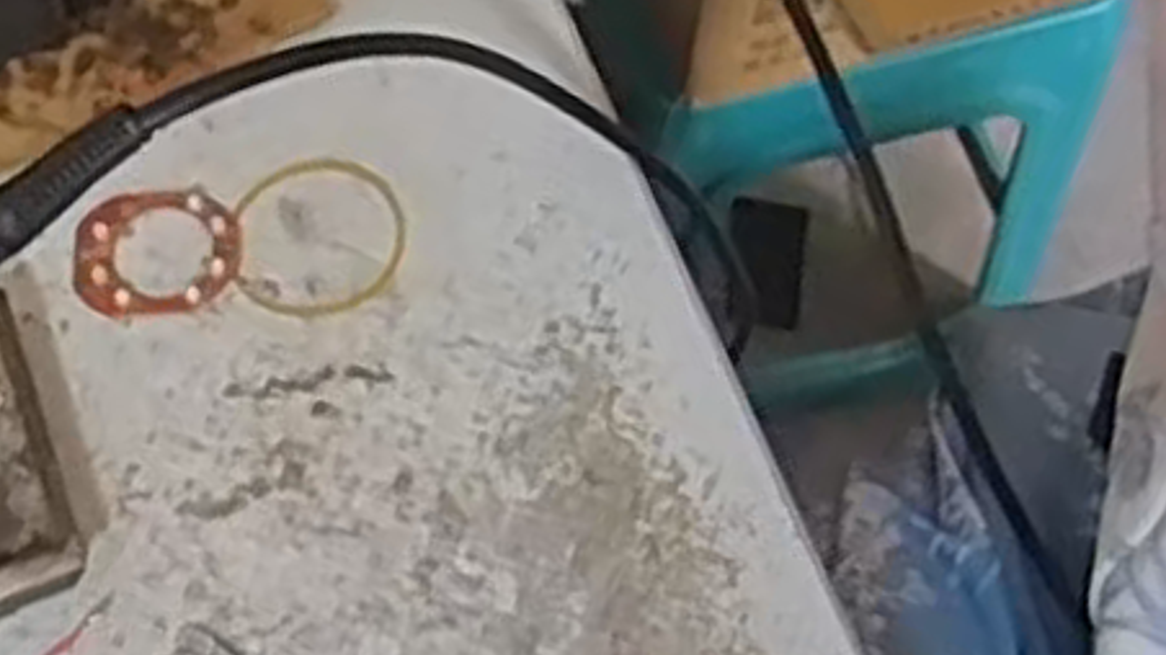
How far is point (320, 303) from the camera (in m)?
0.43
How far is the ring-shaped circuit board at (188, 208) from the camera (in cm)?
42.8
